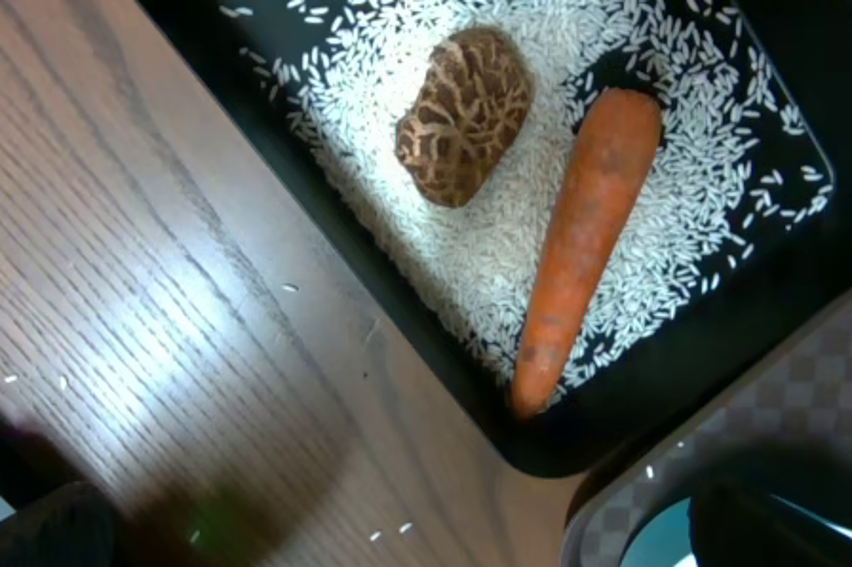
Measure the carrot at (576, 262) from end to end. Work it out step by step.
Real span ≈ 13.1 cm
Edge pixels: (525, 417), (633, 92)
Apparent span = √((633 - 525)² + (417 - 92)²) = 342 px
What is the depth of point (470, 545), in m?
0.287
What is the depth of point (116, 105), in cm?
24.0
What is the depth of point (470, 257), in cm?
25.2
